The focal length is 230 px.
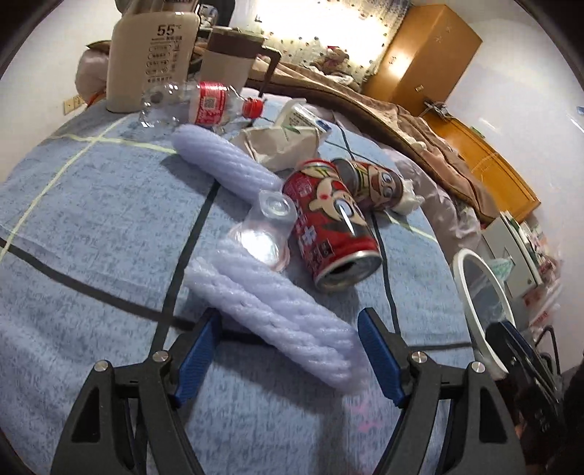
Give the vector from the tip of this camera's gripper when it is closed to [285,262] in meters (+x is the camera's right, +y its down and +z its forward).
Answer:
(-0.002, -0.027, 0.022)

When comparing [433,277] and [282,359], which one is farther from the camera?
[433,277]

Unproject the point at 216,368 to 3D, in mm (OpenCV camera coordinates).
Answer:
(-36, 59, 97)

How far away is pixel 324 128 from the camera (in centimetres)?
23.9

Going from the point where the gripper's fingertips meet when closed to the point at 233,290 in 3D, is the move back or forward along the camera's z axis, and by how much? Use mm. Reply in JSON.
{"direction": "back", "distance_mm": 32}

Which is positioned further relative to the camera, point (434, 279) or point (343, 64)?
point (343, 64)

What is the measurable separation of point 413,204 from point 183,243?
252mm

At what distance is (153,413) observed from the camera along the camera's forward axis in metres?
0.043

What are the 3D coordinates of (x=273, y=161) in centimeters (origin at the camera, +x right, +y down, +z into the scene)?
(-1.3, -8.0, 19.0)

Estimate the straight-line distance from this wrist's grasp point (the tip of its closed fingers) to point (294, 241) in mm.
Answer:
56

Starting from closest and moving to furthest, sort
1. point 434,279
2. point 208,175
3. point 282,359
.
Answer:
point 282,359 < point 208,175 < point 434,279

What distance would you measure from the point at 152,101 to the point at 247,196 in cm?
16.8

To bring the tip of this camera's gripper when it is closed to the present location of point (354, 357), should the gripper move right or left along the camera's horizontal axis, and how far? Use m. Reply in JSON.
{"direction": "right", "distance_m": 0.035}

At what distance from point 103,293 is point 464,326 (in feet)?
1.079

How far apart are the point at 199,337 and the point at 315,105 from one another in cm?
64.5

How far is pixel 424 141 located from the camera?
1.140 meters

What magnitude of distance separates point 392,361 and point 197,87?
11.16 inches

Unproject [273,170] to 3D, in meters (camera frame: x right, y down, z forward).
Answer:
(-0.014, -0.076, 0.202)

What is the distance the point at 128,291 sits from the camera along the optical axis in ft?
0.335

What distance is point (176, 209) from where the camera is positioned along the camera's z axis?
147mm

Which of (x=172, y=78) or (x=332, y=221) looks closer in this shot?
(x=332, y=221)

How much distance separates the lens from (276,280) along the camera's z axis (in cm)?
10.7

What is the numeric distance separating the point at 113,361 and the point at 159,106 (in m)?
0.242

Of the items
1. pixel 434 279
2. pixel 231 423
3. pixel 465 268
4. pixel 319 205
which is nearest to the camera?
pixel 231 423

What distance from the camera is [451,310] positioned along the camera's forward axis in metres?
0.194

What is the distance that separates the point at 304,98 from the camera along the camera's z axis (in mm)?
528

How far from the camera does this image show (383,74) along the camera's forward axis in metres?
1.652
